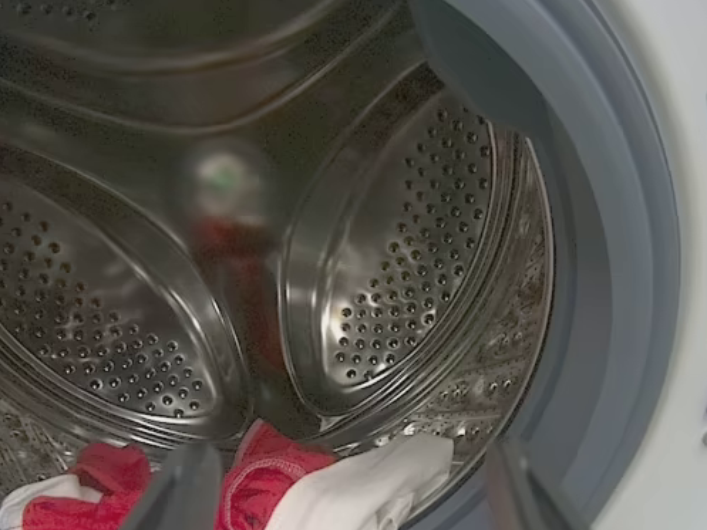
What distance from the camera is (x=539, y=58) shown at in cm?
21.6

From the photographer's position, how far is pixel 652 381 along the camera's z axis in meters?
0.263

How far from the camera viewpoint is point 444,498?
1.168 ft

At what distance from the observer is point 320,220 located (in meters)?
0.566

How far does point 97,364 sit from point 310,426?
19.3 centimetres

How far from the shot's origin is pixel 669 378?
0.270 metres

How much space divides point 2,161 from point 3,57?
0.076 metres

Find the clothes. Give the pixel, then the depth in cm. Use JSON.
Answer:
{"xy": [66, 529], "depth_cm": 30.0}

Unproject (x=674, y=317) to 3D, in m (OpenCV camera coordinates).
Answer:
(0.120, 0.020, 0.257)

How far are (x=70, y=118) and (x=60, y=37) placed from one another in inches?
2.26

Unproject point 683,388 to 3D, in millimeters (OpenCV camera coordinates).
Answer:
(131, 49, 272)

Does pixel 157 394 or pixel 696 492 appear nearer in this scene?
pixel 696 492

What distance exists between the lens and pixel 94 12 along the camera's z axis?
0.477 meters

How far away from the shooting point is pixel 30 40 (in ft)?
1.575

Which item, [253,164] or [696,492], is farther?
[253,164]

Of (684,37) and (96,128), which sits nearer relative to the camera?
(684,37)

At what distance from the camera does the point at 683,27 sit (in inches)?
8.76

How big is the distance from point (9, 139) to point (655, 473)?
0.474 metres
